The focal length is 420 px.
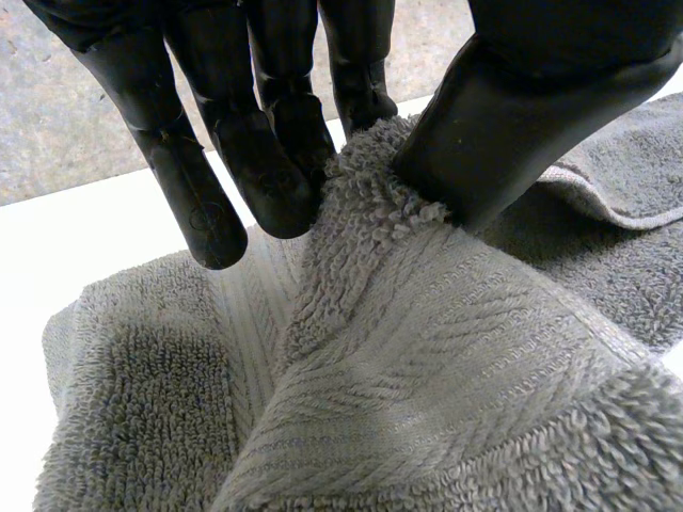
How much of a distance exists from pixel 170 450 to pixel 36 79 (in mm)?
565

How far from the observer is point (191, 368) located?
0.454 ft

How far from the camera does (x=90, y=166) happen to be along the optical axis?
55.0cm

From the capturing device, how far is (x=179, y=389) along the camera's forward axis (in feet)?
0.43

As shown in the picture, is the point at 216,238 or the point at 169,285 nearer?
the point at 216,238

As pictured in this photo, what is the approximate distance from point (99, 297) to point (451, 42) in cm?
74.7

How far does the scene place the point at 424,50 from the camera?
0.71 m

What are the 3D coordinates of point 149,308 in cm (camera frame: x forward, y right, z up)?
(15.7, -7.2, -1.9)

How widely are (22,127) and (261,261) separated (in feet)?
1.67

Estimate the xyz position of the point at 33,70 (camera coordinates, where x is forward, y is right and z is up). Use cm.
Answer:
(49.1, -36.5, 22.3)

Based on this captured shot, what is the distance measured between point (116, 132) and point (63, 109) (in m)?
0.06

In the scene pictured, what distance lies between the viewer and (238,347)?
0.491 ft

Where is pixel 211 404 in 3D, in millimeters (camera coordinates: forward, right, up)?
(131, -41, -45)

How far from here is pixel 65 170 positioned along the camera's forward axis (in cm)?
53.9

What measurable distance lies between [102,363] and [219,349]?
0.04 metres

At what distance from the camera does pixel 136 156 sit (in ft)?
1.87

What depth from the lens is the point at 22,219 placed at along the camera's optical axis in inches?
17.17

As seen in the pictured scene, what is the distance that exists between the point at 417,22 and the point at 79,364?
28.68 inches

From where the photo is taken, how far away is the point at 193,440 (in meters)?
0.12
